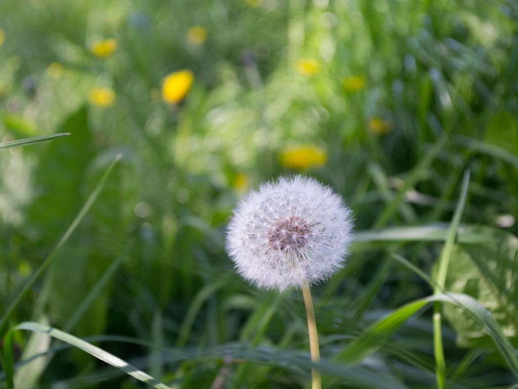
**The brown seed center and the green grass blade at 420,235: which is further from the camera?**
green grass blade

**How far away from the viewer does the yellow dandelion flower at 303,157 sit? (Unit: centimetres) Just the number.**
53.2

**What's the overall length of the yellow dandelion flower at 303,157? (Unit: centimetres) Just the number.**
3.3

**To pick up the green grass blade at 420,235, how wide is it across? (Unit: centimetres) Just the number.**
0.7

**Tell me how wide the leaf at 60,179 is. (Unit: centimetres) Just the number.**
2.9

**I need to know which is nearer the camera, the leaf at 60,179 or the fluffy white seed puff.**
fluffy white seed puff

